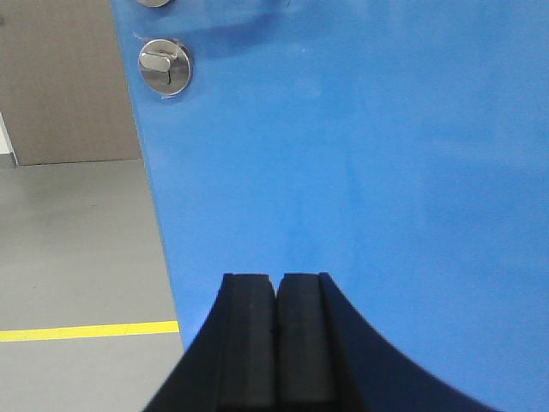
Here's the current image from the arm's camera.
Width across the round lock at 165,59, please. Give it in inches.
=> 1.9 in
